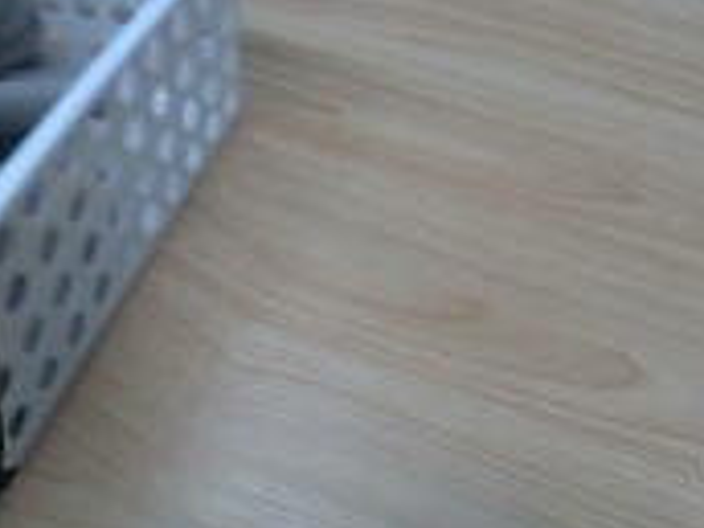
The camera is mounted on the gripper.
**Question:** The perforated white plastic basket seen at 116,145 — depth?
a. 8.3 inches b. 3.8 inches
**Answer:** a. 8.3 inches

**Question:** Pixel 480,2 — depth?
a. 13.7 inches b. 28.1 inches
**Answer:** a. 13.7 inches

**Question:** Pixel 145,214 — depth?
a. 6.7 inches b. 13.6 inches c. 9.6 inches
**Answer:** c. 9.6 inches

